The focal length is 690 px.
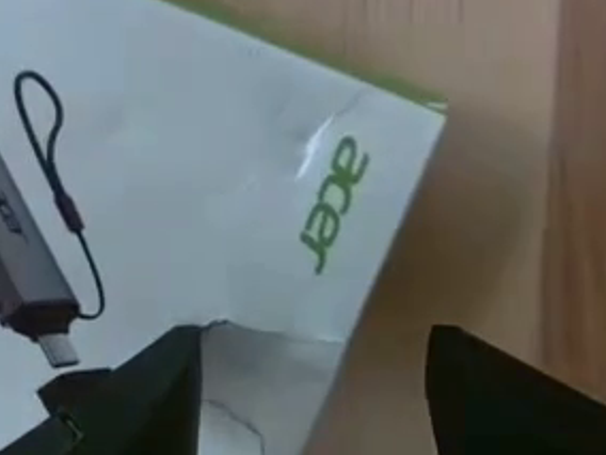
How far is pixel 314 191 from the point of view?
10.2 centimetres

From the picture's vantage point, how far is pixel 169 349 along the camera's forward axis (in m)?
0.094

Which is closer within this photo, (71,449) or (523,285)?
(71,449)

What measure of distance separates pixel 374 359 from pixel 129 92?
6.4 centimetres

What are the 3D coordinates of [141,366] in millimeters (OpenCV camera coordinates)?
(-21, 18, 87)

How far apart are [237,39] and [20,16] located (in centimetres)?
3.2

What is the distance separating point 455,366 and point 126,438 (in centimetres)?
4.6

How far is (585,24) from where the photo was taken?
11.6 centimetres

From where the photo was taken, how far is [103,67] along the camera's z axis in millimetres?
100

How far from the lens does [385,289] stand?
12.4 centimetres

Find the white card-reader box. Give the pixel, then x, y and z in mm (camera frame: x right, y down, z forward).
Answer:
(7, 204), at (-45, -4, 104)

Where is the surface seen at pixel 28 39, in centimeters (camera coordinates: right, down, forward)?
(-4.0, -2.7, 9.9)

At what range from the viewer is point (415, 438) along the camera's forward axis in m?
0.129

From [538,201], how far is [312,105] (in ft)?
0.153

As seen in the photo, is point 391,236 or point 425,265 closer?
point 391,236

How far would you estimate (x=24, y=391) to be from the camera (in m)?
0.108

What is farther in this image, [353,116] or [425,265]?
[425,265]

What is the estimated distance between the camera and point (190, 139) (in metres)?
0.102
